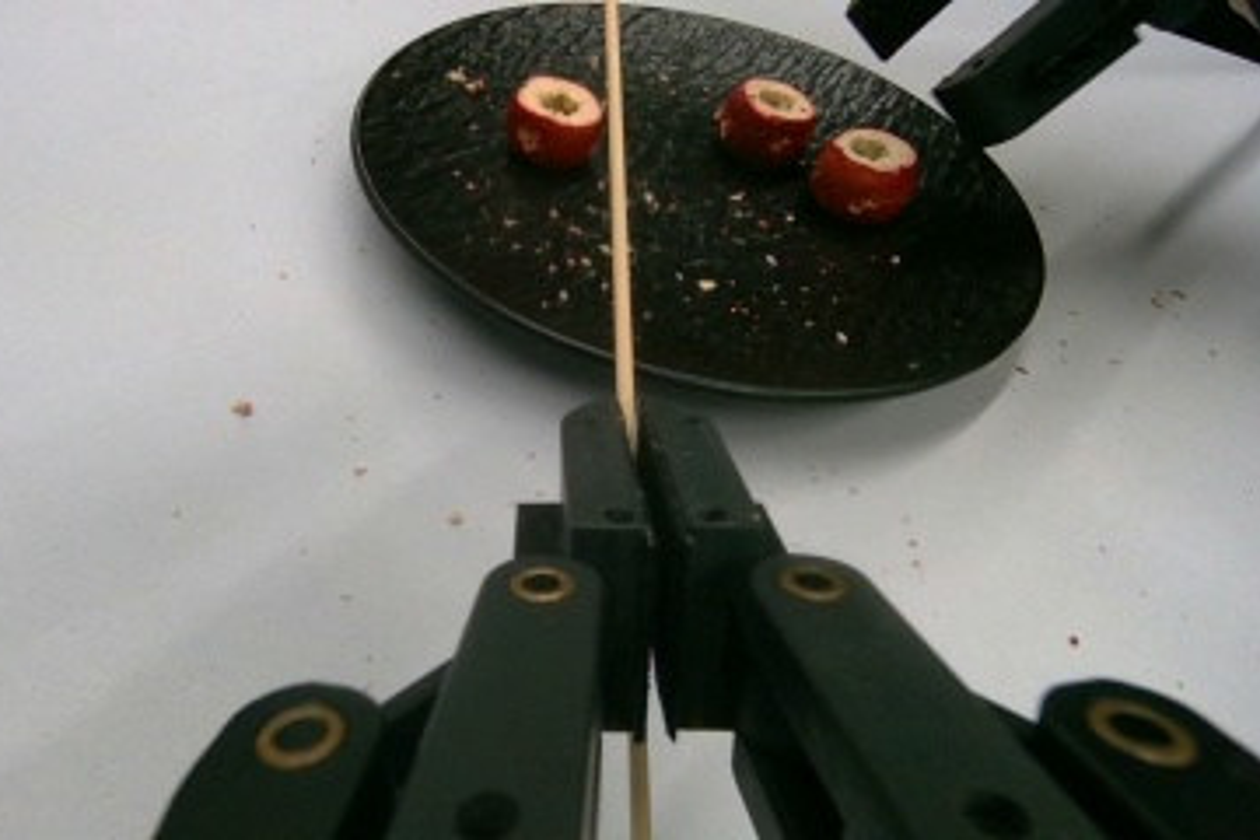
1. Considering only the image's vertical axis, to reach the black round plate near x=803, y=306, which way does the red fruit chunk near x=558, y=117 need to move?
Down.
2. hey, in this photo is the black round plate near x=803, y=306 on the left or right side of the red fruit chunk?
Right.
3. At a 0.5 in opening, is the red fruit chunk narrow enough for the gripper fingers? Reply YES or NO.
NO.
